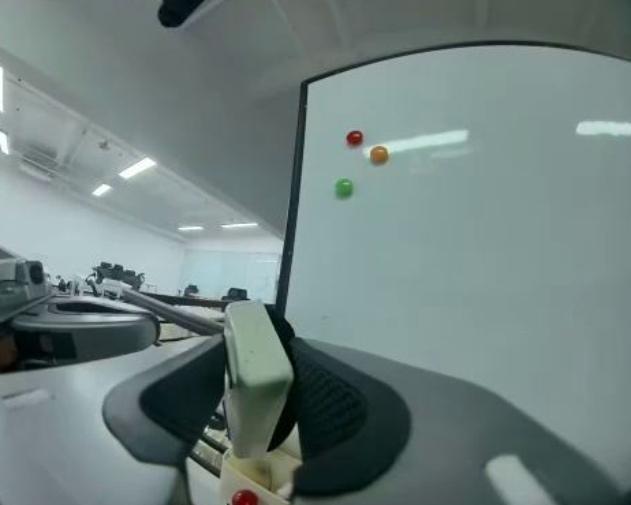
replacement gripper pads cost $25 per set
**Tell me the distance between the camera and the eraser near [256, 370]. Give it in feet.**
about 0.3ft

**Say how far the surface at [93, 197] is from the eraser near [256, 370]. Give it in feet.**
about 18.8ft

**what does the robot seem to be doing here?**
it seems to be picking up or moving a pale block near a whiteboard, maybe to wipe it.

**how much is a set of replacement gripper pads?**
a set costs $25.

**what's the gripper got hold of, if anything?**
it's holding a whitish, rectangular block between its dark fingers.

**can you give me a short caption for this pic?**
a wrist-camera view of a gripper at work in a bright, white office space.

